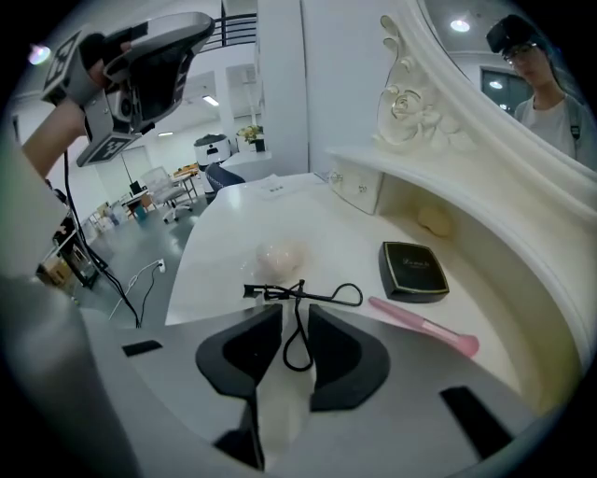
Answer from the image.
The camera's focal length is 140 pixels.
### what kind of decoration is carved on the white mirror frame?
it has a raised flower with curling leaves.

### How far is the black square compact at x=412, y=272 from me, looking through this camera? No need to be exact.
0.11 metres.

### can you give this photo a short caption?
a gripper reaches toward a few beauty items on a white vanity table.

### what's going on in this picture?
a black-tipped gripper is held over a white dressing table with a pink brush, a dark square case and a thin black looped object on it, in a bright office-like room.

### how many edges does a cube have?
twelve edges

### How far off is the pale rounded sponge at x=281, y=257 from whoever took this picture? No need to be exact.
0.14 metres.

